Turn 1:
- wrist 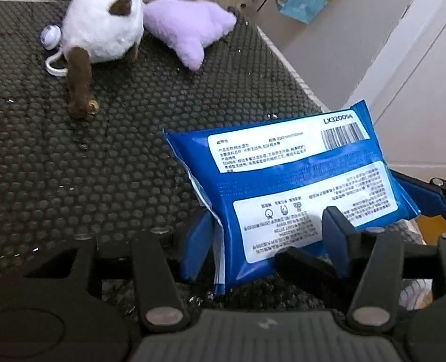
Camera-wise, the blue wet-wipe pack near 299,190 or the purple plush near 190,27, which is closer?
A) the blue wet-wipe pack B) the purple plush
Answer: A) the blue wet-wipe pack
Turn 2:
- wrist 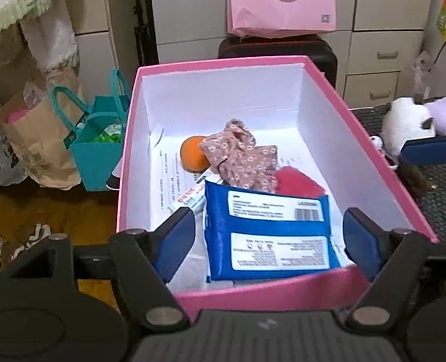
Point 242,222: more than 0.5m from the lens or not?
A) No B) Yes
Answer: A) No
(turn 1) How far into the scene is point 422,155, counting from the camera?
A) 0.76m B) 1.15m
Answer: B) 1.15m
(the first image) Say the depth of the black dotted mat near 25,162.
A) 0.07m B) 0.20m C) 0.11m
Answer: B) 0.20m
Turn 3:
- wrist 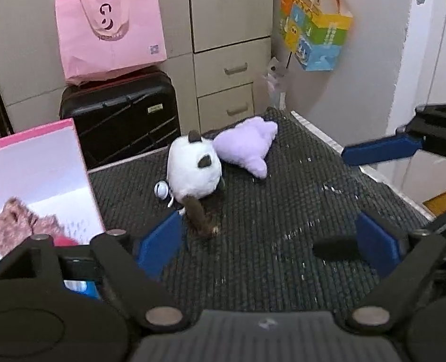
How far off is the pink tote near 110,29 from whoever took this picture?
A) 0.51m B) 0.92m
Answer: B) 0.92m
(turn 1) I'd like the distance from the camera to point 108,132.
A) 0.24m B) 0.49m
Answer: A) 0.24m
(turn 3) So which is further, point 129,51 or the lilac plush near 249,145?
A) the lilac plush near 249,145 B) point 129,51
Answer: B) point 129,51
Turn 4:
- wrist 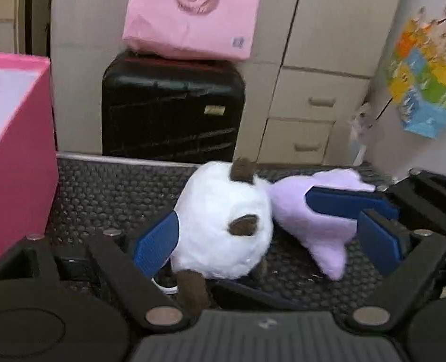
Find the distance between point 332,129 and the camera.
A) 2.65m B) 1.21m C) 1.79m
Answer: B) 1.21m
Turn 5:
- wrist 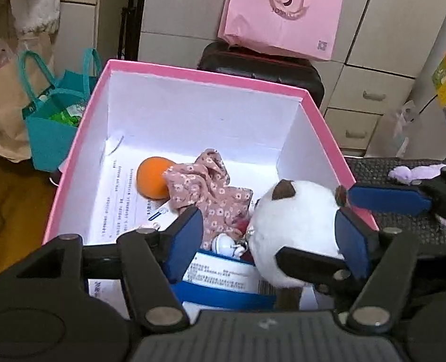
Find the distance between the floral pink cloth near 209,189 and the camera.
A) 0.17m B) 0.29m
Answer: B) 0.29m
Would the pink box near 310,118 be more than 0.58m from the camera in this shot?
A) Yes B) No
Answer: B) No
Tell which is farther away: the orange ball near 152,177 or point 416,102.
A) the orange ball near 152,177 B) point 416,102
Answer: B) point 416,102
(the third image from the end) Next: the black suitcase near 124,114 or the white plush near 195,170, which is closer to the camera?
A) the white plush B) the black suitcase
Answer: A) the white plush
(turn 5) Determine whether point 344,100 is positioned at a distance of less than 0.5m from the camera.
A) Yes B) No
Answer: B) No
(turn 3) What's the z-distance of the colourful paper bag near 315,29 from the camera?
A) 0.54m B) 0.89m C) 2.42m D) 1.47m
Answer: B) 0.89m
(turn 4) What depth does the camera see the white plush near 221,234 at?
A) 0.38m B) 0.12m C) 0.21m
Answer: C) 0.21m
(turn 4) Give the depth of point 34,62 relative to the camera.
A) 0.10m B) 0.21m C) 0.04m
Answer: B) 0.21m
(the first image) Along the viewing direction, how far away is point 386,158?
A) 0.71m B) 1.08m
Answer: B) 1.08m
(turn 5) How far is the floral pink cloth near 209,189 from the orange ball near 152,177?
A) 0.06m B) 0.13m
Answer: A) 0.06m
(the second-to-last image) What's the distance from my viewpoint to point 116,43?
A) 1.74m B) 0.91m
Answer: B) 0.91m
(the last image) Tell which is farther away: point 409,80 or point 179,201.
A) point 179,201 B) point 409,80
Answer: B) point 409,80
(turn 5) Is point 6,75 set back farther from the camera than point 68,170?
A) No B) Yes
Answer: B) Yes
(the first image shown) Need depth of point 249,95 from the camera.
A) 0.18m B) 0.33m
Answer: B) 0.33m
